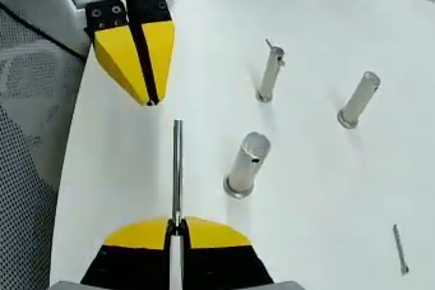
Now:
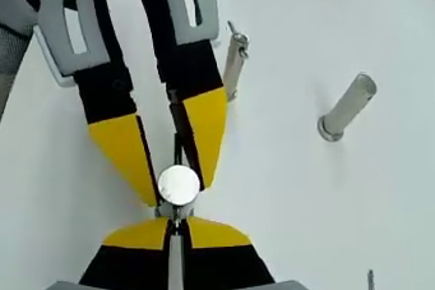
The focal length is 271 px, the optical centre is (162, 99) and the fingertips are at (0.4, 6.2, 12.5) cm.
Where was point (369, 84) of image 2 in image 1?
[374, 79]
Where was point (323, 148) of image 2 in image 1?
[342, 135]
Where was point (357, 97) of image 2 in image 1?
[366, 90]
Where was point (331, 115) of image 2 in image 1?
[347, 108]
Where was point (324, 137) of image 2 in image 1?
[343, 125]
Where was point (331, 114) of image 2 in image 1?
[347, 107]
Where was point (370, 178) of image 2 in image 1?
[383, 155]
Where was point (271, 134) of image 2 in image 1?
[301, 126]
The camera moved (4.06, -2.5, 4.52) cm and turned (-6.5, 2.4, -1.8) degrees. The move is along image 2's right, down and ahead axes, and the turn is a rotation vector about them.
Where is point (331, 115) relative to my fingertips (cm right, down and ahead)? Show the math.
Match in image 1: (347, 108)
Lens distortion: significant, but it mostly cancels in the depth
With the camera's turn undone = (347, 108) rotated by (6.5, -2.4, 1.8) degrees = (331, 83)
Parallax in y = 83 - 115 = -32 px
Pixels from centre = 83 - 99 = -16 px
Depth = (focal length * move down - pixels from centre * move ahead) / parallax = (271 * (-2.5) - (-16) * 4.52) / (-32) = (-677.5 - (-72.32)) / (-32) = -605.18 / (-32) = 18.9 cm
Right of the camera ~ 13.6 cm
Down from the camera ~ 1.3 cm
From the fingertips = (right, down, depth) - fingertips = (13.6, 1.3, 18.9) - (0.4, 6.2, 12.5) = (13.2, -4.9, 6.4) cm
Is that point where the fingertips would close? no
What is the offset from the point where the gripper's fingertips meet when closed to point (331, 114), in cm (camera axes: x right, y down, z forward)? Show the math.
Match in image 1: (347, 107)
Lens distortion: significant, but it mostly cancels in the depth
With the camera's turn undone = (347, 107) rotated by (6.5, -2.4, 1.8) degrees = (331, 82)
Parallax in y = 82 - 114 = -32 px
Pixels from centre = 82 - 99 = -17 px
Depth = (focal length * move down - pixels from centre * move ahead) / parallax = (271 * (-2.5) - (-17) * 4.52) / (-32) = (-677.5 - (-76.84)) / (-32) = -600.66 / (-32) = 18.8 cm
Right of the camera ~ 13.6 cm
Down from the camera ~ 1.2 cm
From the fingertips = (right, down, depth) - fingertips = (13.6, 1.2, 18.8) - (0.4, 6.2, 12.5) = (13.2, -5.0, 6.3) cm
Is that point where the fingertips would close? no
